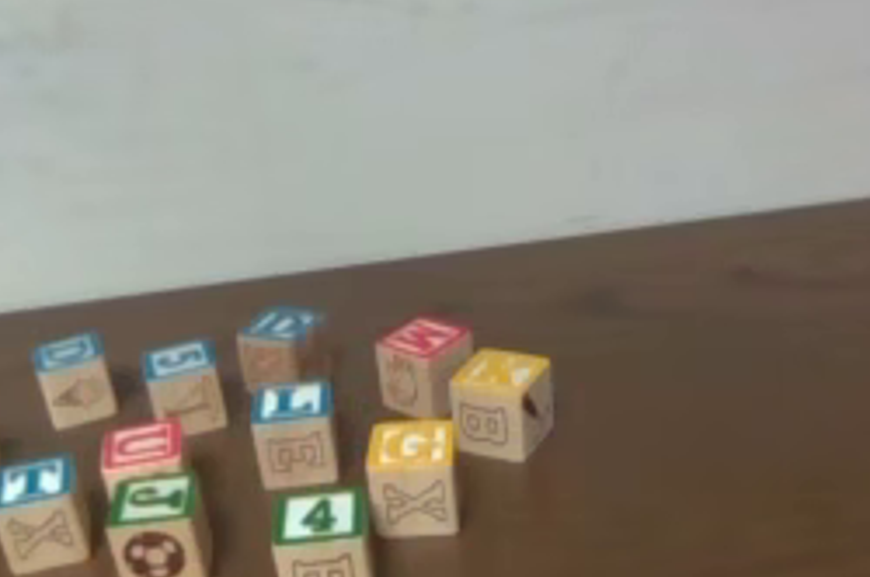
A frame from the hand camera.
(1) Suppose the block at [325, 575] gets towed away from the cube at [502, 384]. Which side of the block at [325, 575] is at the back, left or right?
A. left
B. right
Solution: B
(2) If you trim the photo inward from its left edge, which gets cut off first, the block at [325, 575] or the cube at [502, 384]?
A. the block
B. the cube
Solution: A
